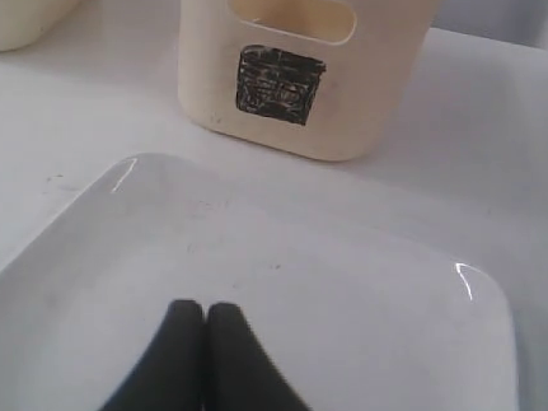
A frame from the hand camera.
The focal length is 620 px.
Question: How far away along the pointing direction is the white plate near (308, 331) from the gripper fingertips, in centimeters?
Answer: Approximately 18.4 cm.

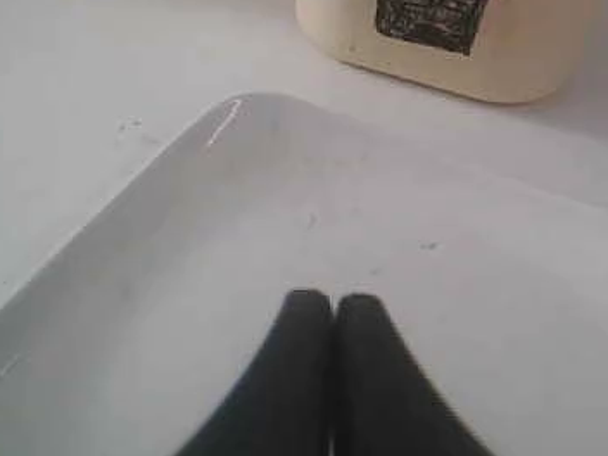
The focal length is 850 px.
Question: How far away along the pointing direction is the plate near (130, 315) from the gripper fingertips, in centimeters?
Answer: Approximately 18.2 cm.

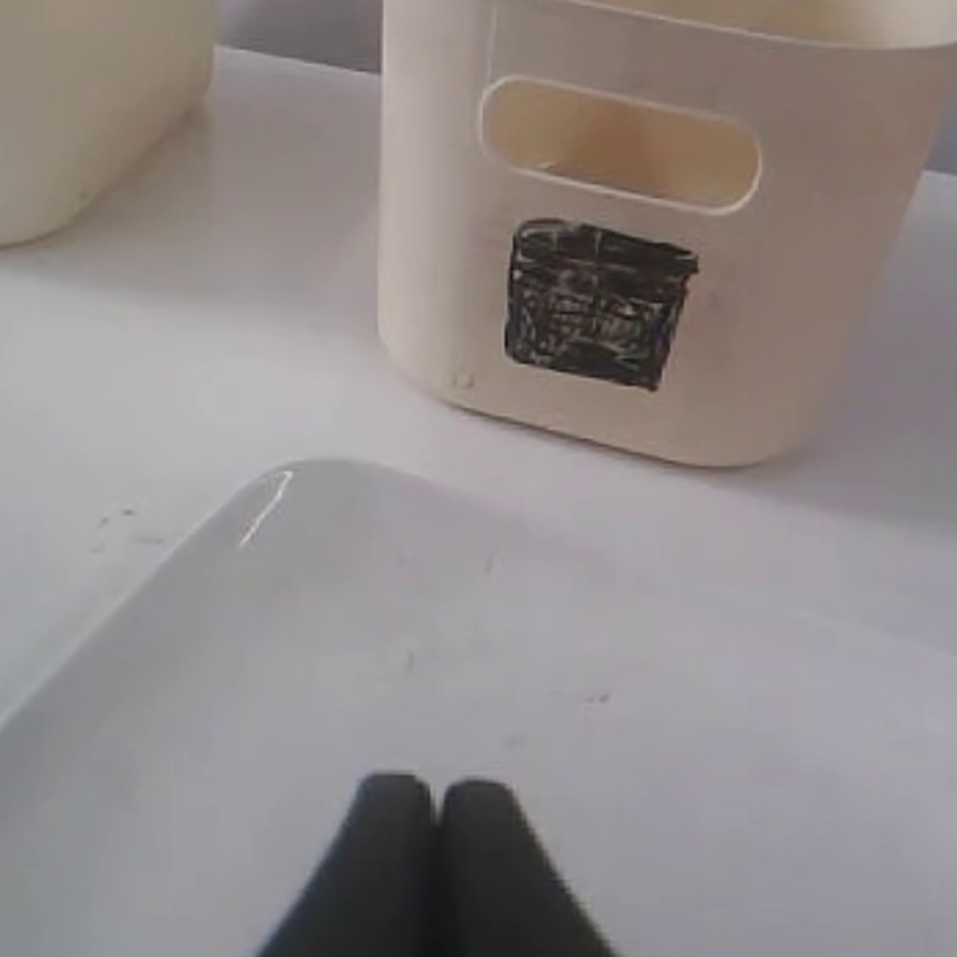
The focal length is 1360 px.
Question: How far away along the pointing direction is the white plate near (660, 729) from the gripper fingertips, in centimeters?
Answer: Approximately 21.8 cm.

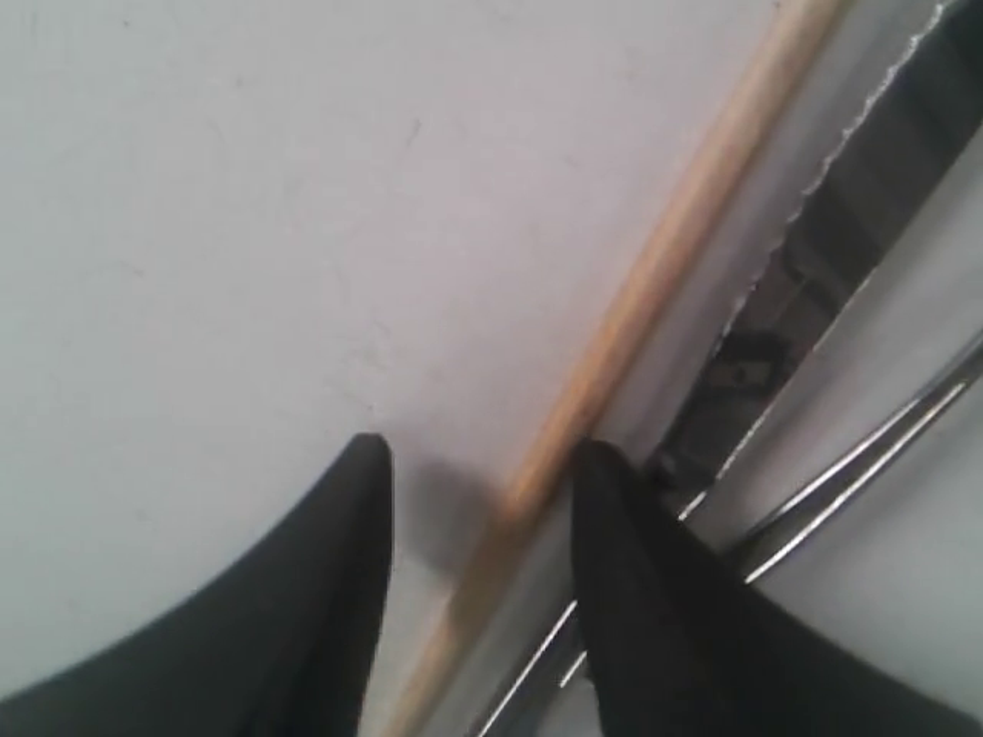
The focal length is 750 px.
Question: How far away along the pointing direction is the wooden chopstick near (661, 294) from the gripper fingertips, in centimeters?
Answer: Approximately 2.0 cm.

